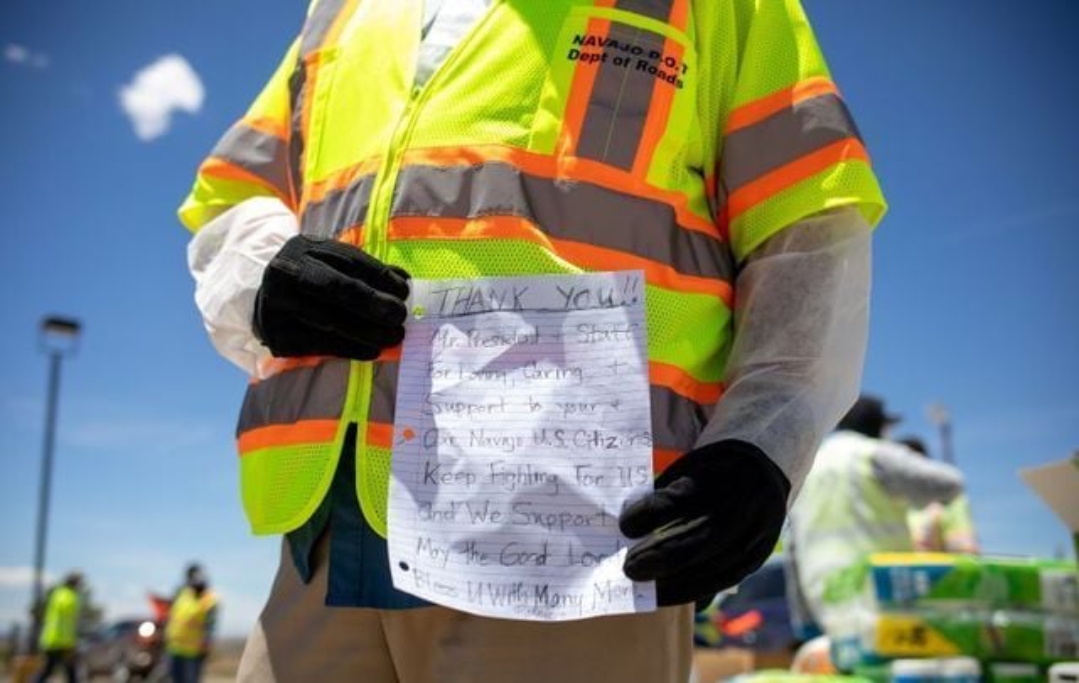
the black glove at [707, 521] physical width (meters) = 0.1
camera depth of the handwritten note (meters) = 1.3
camera-to-reflective silver stripe on vest at [563, 213] distance (meters) = 1.4
the handwritten note measured width (meters) = 0.2
